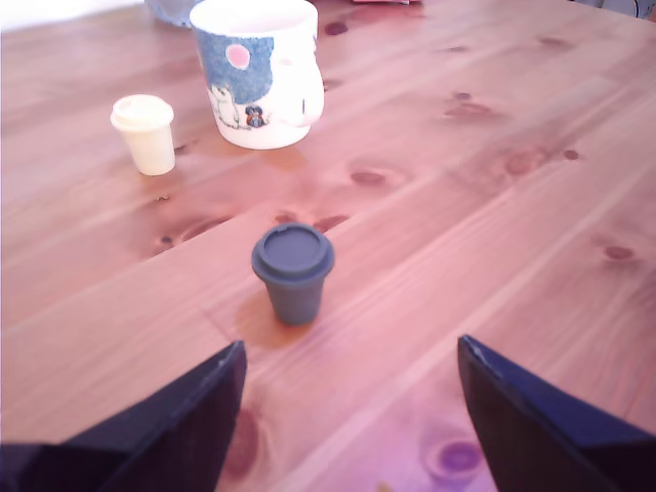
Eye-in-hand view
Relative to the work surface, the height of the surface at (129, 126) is 3.7 centimeters.
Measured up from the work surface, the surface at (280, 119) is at 2.3 centimeters.
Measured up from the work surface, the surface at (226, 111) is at 2.7 centimeters.
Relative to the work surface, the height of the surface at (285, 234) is 4.1 centimeters.
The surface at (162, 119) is 3.8 centimeters above the work surface.
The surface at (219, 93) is 3.9 centimeters above the work surface.
